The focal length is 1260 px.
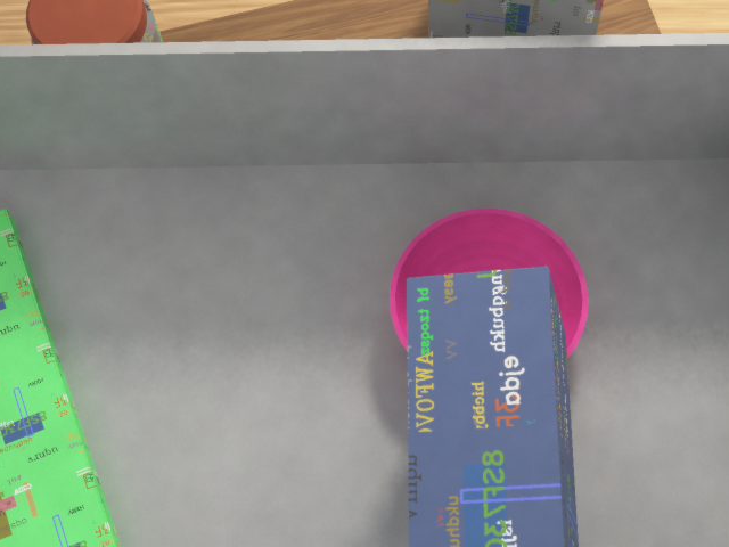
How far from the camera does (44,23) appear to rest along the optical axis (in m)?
0.643

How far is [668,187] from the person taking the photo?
69.7cm

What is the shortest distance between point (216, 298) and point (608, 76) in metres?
0.238

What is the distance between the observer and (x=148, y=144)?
692mm

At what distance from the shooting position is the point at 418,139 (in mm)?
685

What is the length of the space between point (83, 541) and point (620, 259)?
316 mm

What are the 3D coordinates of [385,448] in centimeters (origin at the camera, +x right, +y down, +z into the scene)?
(1.1, 9.0, 64.8)

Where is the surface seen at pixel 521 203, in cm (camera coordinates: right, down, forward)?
(8.7, -3.9, 69.7)

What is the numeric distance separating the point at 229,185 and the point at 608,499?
270 mm

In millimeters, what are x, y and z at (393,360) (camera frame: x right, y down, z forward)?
(15, 46, 666)

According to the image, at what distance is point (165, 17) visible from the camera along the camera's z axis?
0.759 metres

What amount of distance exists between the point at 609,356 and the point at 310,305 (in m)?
0.162

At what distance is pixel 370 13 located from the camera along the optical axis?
753 mm

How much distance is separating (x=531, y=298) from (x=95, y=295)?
26.4 centimetres

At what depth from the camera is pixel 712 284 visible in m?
0.674

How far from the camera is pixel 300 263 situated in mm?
690

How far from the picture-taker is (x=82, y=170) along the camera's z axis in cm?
71.9

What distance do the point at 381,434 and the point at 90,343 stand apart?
0.164m
